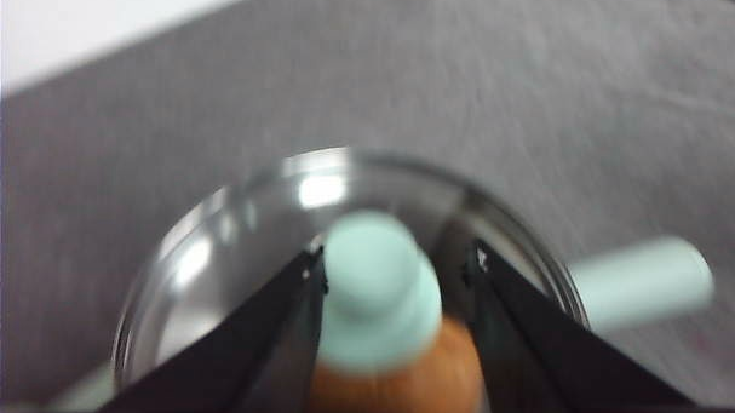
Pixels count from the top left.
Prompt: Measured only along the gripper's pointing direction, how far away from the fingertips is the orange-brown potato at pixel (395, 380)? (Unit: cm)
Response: 3.1cm

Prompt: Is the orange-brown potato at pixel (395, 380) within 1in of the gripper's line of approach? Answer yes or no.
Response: no

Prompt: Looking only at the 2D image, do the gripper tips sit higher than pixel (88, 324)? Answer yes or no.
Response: yes

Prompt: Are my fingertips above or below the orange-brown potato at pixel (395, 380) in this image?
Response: above

